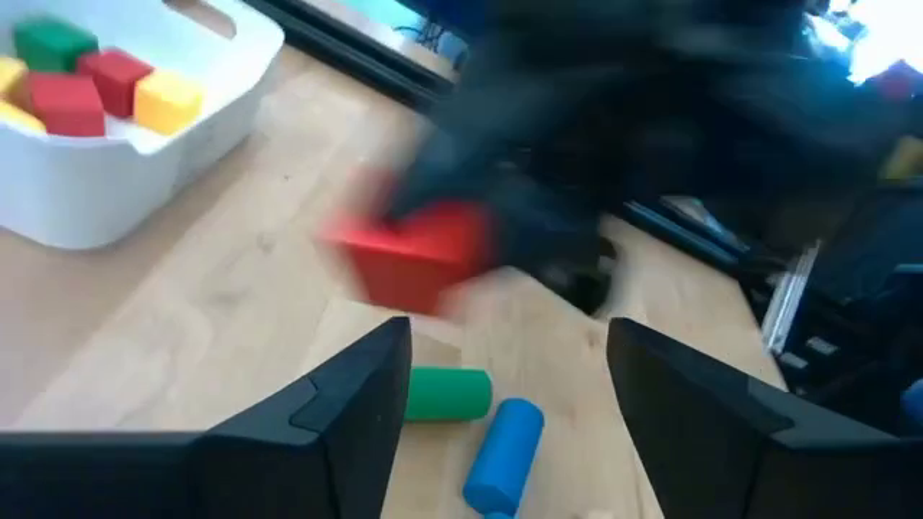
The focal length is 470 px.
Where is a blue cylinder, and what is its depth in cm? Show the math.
Position in the image: (498, 475)
Opposite edges: (481, 449), (530, 466)
Size in pixels = sqrt((530 - 481)^2 + (466 - 449)^2) = 52 px
Physical size ≈ 2.8 cm
Depth = focal length * physical size / size in pixels = 470 * 2.8 / 52 = 25.3 cm
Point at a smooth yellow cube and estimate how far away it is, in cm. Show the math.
Position in the image: (168, 94)
Opposite edges: (153, 130), (178, 75)
Size in pixels = sqrt((178 - 153)^2 + (130 - 75)^2) = 60 px
Physical size ≈ 4.1 cm
Depth = focal length * physical size / size in pixels = 470 * 4.1 / 60 = 32.1 cm
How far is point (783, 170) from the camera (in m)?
0.14
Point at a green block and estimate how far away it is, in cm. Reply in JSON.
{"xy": [52, 42], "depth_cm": 28.1}
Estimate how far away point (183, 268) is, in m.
0.27
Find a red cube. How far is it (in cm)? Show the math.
Position in the image: (113, 67)
Opposite edges: (77, 64), (133, 89)
Size in pixels = sqrt((133 - 77)^2 + (89 - 64)^2) = 61 px
Physical size ≈ 3.6 cm
Depth = focal length * physical size / size in pixels = 470 * 3.6 / 61 = 27.7 cm
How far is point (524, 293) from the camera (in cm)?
39.5
